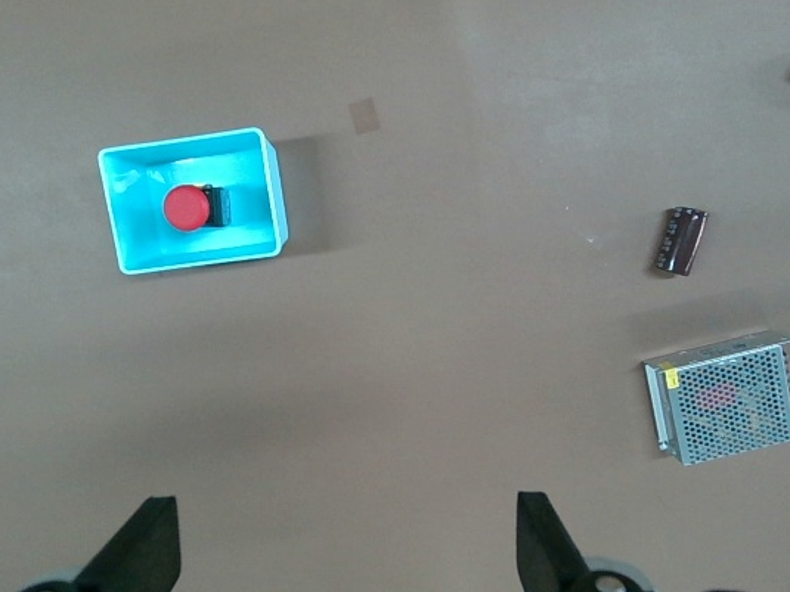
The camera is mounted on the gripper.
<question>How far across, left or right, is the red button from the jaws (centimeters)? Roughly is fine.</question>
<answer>The left/right gap between the gripper fingers and the red button measures 16 centimetres to the left.</answer>
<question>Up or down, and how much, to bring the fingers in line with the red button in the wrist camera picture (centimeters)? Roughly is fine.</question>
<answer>For the arm to point straight at the red button, its up/down shift in the gripper's own frame is 10 centimetres up.</answer>
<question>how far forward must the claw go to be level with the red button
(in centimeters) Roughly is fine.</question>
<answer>The remaining forward travel before the fingers are even with the red button is 32 centimetres.</answer>
